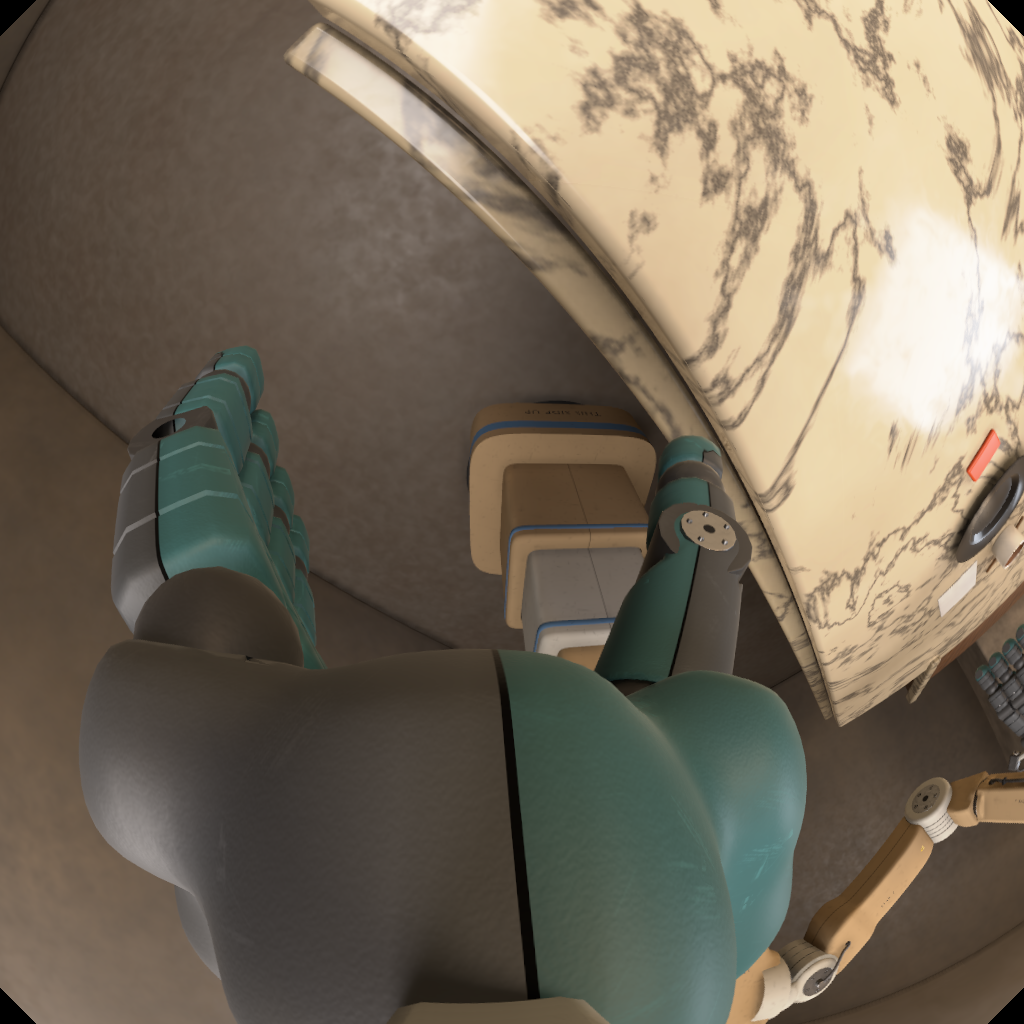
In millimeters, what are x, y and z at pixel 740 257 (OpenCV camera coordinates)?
(139, -154, 197)

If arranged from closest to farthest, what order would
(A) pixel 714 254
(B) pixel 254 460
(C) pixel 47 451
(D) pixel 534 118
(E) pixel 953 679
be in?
(B) pixel 254 460 < (D) pixel 534 118 < (A) pixel 714 254 < (C) pixel 47 451 < (E) pixel 953 679

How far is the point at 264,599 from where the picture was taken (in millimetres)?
50

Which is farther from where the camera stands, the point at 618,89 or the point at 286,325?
the point at 286,325

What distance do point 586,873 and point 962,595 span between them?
123.7cm

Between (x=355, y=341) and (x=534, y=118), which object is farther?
(x=355, y=341)

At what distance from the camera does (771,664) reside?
8.325ft

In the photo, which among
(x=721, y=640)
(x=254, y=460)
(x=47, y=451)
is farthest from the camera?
(x=47, y=451)

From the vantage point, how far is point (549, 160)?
164 millimetres

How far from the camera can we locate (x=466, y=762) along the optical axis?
0.084ft

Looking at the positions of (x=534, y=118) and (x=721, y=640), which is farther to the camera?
(x=534, y=118)

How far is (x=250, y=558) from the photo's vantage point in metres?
0.05

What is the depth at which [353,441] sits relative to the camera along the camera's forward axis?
3.932 ft

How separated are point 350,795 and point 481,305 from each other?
3.612 feet

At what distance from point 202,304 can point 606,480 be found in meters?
1.22

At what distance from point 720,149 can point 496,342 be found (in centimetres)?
93.9

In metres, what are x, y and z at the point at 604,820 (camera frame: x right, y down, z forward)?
(0.006, 0.021, 0.023)

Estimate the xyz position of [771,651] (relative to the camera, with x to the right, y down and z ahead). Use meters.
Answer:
(1.769, 0.951, 2.388)

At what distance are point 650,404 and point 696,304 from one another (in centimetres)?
11.6

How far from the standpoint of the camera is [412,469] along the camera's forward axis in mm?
1282

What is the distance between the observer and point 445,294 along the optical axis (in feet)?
3.12

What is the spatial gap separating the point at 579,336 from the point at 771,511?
85.4cm

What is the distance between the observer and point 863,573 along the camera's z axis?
42.8 centimetres
